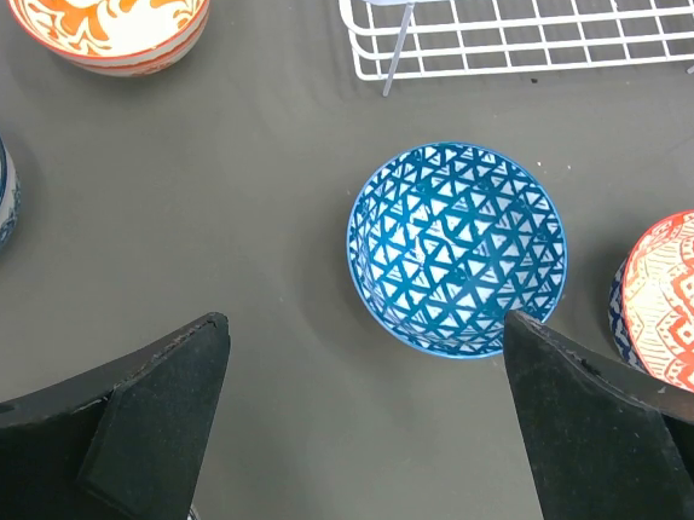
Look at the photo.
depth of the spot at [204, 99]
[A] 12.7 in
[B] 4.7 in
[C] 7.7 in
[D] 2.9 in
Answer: A
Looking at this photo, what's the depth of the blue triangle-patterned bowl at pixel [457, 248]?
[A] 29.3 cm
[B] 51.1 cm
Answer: A
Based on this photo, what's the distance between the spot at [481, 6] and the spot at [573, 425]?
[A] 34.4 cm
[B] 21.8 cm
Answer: A
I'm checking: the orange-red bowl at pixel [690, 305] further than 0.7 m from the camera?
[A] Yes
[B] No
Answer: B
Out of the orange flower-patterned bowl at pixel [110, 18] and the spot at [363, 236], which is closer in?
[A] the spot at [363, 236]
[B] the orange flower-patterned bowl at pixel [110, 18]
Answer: A
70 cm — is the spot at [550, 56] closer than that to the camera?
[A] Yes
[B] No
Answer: A
